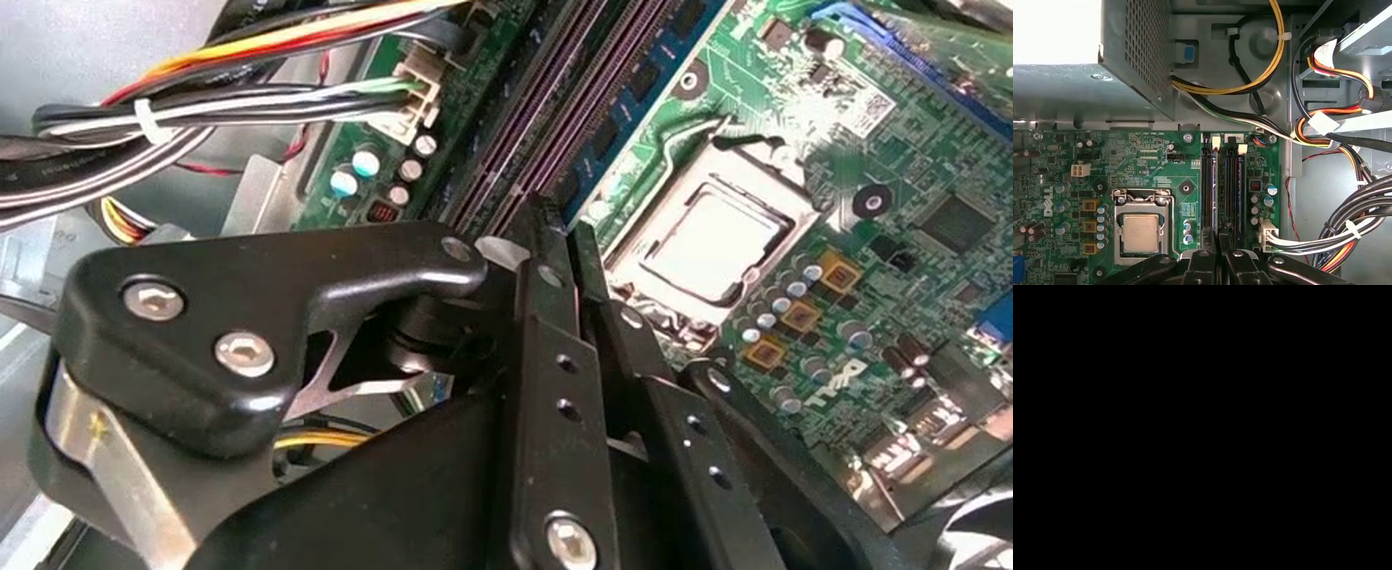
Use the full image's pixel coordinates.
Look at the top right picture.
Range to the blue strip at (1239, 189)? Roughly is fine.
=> 7in
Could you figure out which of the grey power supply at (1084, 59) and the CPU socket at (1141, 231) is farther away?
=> the CPU socket
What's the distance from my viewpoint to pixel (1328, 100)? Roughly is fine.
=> 8in
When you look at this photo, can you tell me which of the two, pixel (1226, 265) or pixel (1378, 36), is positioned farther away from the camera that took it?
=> pixel (1378, 36)
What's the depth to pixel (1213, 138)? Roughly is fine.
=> 7in
